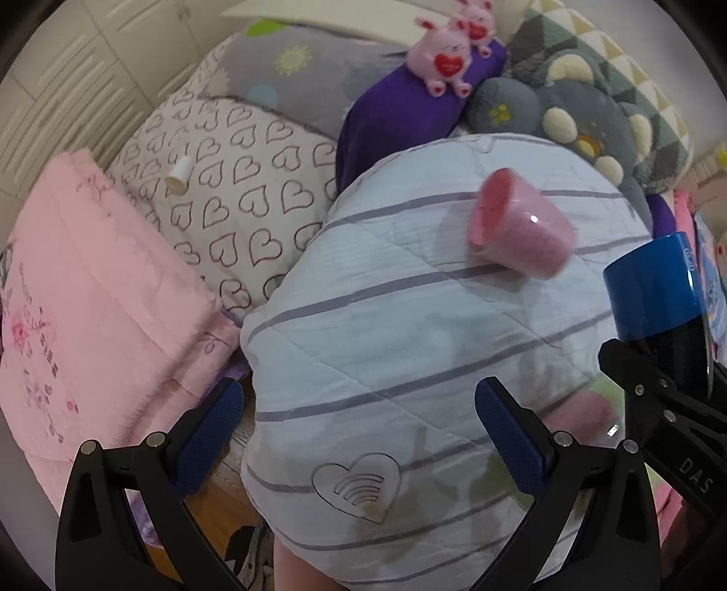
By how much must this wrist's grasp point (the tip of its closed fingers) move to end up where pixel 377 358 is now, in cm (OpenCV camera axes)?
(1.4, 0.6, 5.3)

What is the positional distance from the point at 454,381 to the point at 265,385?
0.134 metres

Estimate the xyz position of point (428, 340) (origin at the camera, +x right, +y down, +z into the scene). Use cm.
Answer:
(4.9, 2.9, 18.7)

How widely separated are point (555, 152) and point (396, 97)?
282mm

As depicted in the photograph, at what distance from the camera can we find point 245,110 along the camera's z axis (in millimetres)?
685

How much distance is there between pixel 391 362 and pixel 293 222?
523mm

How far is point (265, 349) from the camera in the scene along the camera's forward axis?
7.55 inches

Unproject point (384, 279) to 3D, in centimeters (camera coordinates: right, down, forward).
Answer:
(1.9, -1.3, 19.2)

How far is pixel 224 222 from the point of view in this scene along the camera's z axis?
631 millimetres

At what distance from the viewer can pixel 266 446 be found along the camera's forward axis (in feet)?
0.580

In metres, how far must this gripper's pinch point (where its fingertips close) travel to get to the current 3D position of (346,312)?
0.063

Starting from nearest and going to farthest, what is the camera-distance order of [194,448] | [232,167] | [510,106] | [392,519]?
[194,448] < [392,519] < [510,106] < [232,167]

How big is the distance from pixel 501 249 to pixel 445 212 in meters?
0.057

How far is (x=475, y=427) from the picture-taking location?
7.03 inches

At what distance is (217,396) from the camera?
3.55 inches

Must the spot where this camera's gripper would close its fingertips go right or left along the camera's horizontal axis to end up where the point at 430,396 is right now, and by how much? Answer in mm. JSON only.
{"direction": "right", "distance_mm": 51}

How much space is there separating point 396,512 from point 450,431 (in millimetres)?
77

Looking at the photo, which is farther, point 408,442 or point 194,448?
point 408,442

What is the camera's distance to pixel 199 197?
642 millimetres

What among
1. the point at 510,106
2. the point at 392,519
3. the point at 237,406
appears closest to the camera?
the point at 237,406

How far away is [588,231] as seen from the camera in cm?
20.7

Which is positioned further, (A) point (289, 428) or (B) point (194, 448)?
(A) point (289, 428)

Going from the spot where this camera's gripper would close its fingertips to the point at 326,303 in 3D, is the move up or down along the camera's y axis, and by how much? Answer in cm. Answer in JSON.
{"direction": "up", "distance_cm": 3.1}

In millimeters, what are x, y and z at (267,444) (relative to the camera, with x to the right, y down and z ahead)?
(-65, 107, 177)

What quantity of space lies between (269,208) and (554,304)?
622mm

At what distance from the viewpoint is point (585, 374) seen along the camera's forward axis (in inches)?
7.35

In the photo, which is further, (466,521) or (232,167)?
(232,167)
